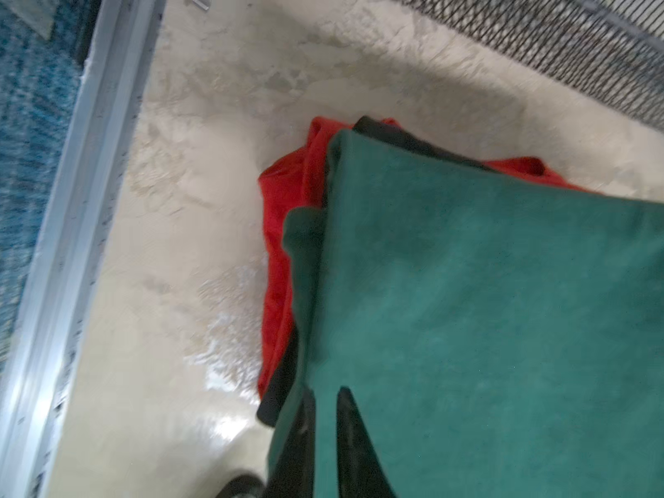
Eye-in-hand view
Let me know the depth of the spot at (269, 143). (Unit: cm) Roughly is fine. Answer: 21 centimeters.
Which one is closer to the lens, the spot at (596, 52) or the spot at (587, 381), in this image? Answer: The spot at (587, 381).
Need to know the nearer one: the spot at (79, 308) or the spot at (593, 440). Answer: The spot at (593, 440).
